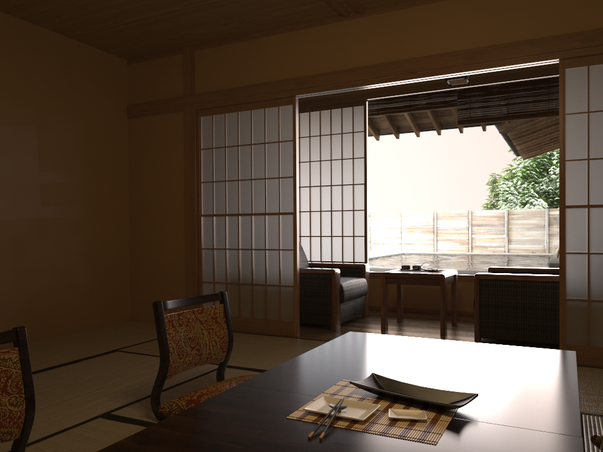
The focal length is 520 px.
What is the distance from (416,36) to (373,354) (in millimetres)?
2557

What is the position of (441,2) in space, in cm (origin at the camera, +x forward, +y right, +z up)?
(364, 98, 164)

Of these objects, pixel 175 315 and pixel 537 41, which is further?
pixel 537 41

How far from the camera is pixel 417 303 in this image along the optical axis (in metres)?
5.44

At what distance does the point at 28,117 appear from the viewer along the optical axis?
4072mm

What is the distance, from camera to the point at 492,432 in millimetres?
1288

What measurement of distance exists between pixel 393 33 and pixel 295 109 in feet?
3.06

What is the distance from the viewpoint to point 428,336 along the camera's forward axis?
13.7 ft

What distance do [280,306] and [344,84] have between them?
183 centimetres

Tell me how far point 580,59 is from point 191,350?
9.62ft

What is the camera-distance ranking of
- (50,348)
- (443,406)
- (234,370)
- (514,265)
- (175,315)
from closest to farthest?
(443,406), (175,315), (234,370), (50,348), (514,265)

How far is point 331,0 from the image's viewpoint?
12.1 feet

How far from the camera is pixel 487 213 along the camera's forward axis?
429 inches

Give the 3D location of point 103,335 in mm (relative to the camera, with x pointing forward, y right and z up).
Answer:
(4315, -1638, -821)

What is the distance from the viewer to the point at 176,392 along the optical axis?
9.12 feet

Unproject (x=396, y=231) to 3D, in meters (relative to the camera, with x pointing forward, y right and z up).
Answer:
(11.80, 2.14, 0.11)

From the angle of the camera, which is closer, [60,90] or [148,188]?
[60,90]

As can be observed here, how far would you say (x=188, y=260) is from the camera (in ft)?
15.3

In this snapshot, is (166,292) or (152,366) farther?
(166,292)

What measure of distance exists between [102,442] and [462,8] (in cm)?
340

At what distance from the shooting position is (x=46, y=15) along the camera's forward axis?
3947mm

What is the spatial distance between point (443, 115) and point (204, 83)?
134 inches

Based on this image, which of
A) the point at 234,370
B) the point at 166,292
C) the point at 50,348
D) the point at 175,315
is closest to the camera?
the point at 175,315
